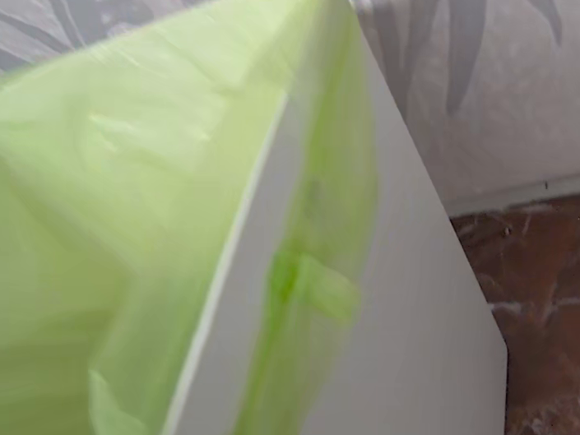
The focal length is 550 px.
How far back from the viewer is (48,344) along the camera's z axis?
0.422 m

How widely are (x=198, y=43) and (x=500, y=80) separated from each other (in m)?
0.283

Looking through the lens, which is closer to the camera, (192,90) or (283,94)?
(283,94)

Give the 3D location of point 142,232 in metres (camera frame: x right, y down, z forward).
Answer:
(-0.099, 0.013, 0.449)

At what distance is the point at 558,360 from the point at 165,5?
1.401 ft

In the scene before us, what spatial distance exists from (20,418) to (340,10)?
1.029 ft

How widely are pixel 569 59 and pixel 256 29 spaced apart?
29.3 cm

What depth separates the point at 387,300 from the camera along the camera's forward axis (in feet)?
0.798

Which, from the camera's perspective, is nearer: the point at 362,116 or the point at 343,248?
the point at 343,248

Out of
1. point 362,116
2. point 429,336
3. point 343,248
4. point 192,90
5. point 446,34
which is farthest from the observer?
point 446,34

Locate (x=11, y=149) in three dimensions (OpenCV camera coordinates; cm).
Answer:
(-16.4, -3.7, 41.3)

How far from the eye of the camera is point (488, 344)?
0.377 meters

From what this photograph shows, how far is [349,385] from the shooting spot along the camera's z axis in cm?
20.8

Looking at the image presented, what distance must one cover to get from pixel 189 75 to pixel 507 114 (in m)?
0.305

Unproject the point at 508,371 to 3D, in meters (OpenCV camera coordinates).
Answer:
(0.178, 0.118, 0.421)

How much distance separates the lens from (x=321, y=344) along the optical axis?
6.97 inches

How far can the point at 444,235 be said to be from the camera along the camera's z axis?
0.325 m

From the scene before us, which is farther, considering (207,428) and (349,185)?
(349,185)

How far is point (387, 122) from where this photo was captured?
0.268 meters

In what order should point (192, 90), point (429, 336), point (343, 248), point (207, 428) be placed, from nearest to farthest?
point (207, 428) < point (343, 248) < point (429, 336) < point (192, 90)

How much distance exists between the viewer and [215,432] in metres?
0.153

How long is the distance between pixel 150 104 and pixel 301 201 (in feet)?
0.594

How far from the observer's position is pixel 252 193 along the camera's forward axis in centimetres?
18.0
